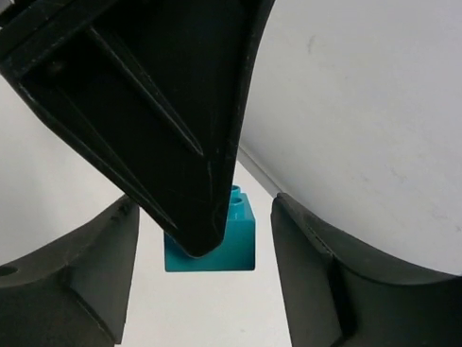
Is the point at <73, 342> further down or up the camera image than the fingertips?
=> Down.
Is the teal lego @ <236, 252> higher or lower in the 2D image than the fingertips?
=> Lower.
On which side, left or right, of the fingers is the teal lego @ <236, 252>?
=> Right.
